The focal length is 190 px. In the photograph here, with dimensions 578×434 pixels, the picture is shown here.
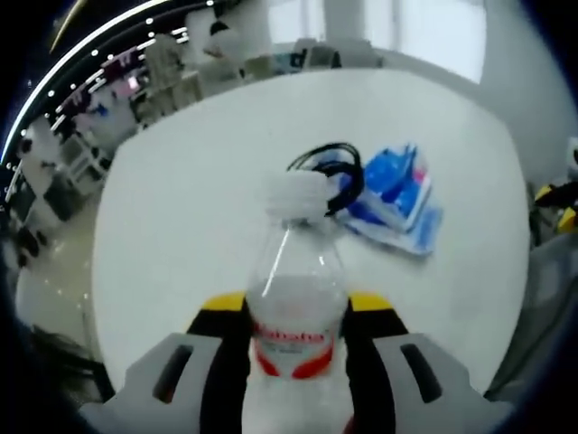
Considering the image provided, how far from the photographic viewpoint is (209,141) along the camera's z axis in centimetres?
40.9

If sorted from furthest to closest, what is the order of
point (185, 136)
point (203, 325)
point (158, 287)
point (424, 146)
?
1. point (185, 136)
2. point (424, 146)
3. point (158, 287)
4. point (203, 325)

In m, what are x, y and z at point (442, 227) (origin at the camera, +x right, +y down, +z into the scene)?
(0.219, 0.020, 0.224)

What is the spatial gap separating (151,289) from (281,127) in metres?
0.415

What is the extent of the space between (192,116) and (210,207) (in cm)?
51.2

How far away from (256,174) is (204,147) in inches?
7.42

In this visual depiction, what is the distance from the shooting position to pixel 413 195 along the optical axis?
238mm

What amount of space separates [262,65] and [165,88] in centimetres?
145.9

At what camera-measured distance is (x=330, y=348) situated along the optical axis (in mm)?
80

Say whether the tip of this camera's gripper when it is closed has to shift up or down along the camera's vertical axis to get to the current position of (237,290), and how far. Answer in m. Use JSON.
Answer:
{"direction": "down", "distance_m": 0.034}

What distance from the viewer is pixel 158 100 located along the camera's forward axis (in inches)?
64.37

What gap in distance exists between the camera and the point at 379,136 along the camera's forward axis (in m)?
0.379

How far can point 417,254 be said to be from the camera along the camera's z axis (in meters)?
0.204

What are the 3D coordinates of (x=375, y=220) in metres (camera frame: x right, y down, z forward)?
(0.098, 0.008, 0.224)

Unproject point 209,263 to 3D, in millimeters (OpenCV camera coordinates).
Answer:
(-107, 61, 215)

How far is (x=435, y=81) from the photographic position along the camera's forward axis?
134.0 centimetres

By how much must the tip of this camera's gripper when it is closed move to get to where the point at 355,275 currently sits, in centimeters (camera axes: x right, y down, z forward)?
(6.8, 1.8, 7.4)

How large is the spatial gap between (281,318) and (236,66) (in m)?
2.601

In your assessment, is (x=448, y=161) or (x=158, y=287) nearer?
(x=158, y=287)

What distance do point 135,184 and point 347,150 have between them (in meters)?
0.457

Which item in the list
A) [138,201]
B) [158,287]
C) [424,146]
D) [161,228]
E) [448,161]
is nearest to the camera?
[158,287]

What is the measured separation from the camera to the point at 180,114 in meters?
0.610

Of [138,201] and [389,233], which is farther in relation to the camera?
[138,201]

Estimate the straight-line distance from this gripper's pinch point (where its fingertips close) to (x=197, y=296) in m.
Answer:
0.137

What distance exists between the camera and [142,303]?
0.175m

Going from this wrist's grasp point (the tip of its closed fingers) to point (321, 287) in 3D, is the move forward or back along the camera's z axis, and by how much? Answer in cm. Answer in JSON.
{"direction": "back", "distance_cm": 4.1}

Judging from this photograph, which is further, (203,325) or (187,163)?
(187,163)
